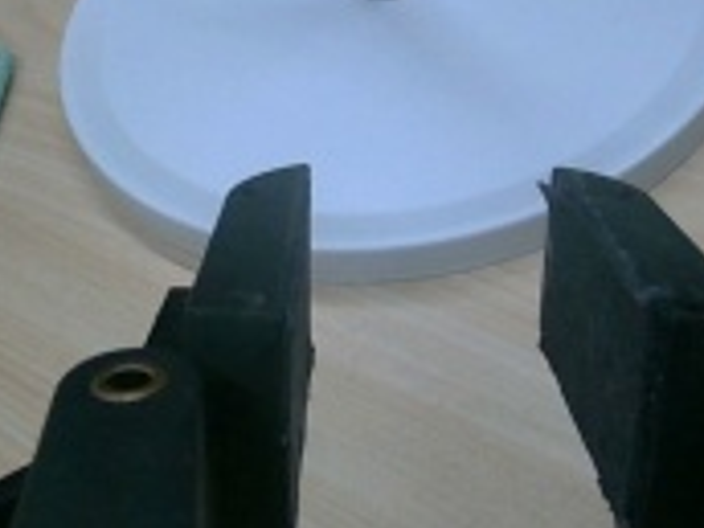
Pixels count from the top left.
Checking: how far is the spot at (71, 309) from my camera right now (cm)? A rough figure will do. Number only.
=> 23
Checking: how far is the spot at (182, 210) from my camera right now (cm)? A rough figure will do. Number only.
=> 23
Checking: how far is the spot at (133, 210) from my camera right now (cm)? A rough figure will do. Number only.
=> 24
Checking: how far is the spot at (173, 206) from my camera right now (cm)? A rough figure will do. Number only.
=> 23
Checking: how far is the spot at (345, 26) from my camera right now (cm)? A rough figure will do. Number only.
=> 26
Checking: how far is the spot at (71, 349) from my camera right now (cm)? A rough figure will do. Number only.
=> 22
